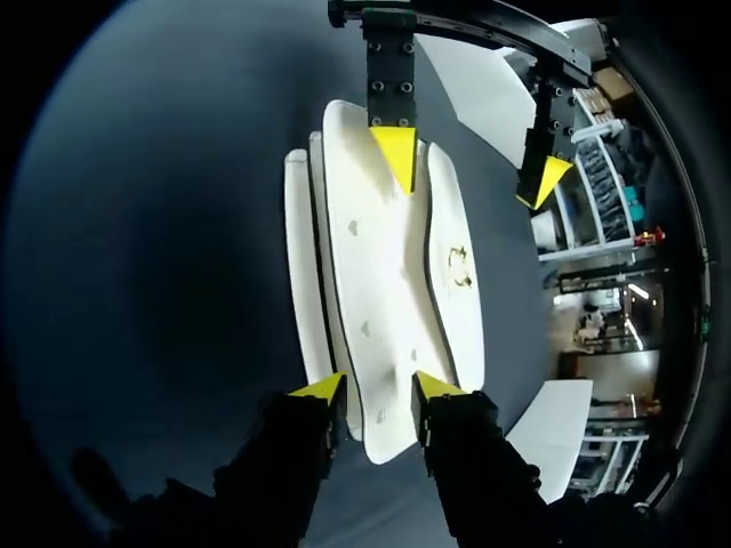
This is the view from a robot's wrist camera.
Range to the spot at pixel (388, 228)? A rough figure will do. Answer in a sentence.
Answer: It's roughly 13cm from the lens.
Range to the spot at pixel (202, 236)? A rough figure will do. Answer in a sentence.
Answer: It's roughly 11cm from the lens.
Range to the spot at pixel (570, 224)? A rough figure will do. Answer in a sentence.
Answer: It's roughly 186cm from the lens.
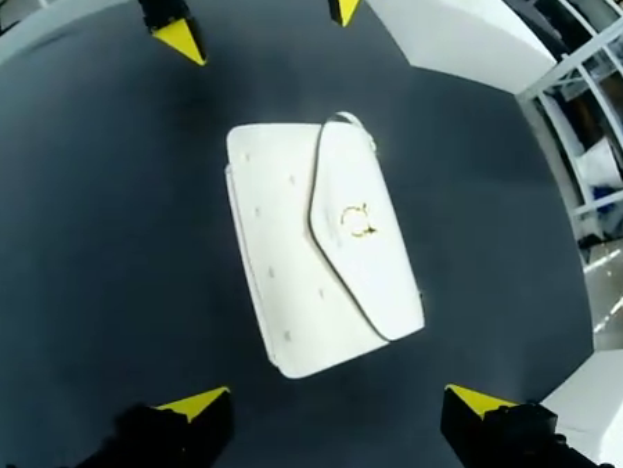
Range to the spot at pixel (273, 197)? A rough figure will do. Answer in a sentence.
Answer: It's roughly 22cm from the lens.
Range to the spot at pixel (391, 187)? A rough figure will do. Answer in a sentence.
Answer: It's roughly 32cm from the lens.
Range to the spot at pixel (302, 164)? A rough figure will do. Answer in a sentence.
Answer: It's roughly 24cm from the lens.
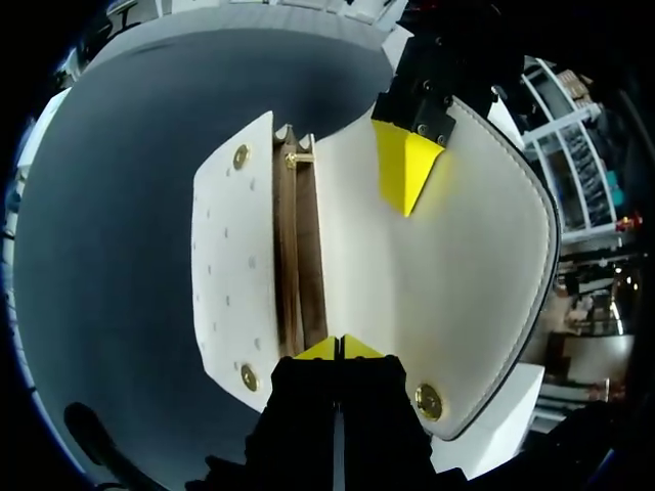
Range to the spot at pixel (445, 123)? A rough figure will do. Answer in a sentence.
Answer: It's roughly 7cm from the lens.
Range to the spot at pixel (479, 340)? A rough figure will do. Answer in a sentence.
Answer: It's roughly 7cm from the lens.
Range to the spot at pixel (430, 339)? A rough figure will do. Answer in a sentence.
Answer: It's roughly 9cm from the lens.
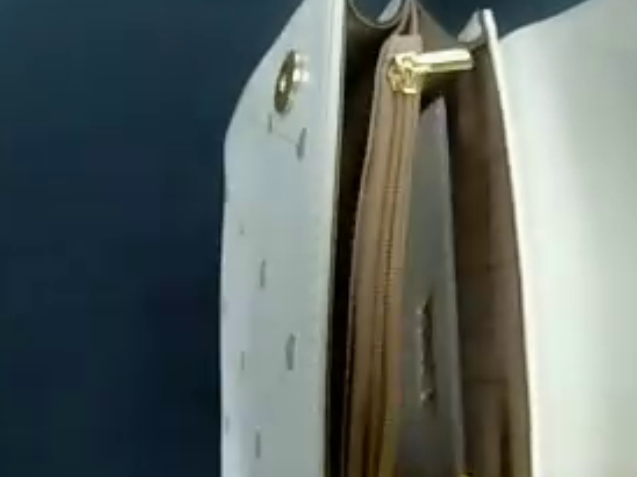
Range to the spot at pixel (87, 410)? A rough figure will do. Answer in a sentence.
Answer: It's roughly 20cm from the lens.
Range to the spot at pixel (131, 59)? A rough figure will do. Answer in a sentence.
Answer: It's roughly 24cm from the lens.
Range to the spot at pixel (122, 164)? A rough figure will do. Answer in a sentence.
Answer: It's roughly 23cm from the lens.
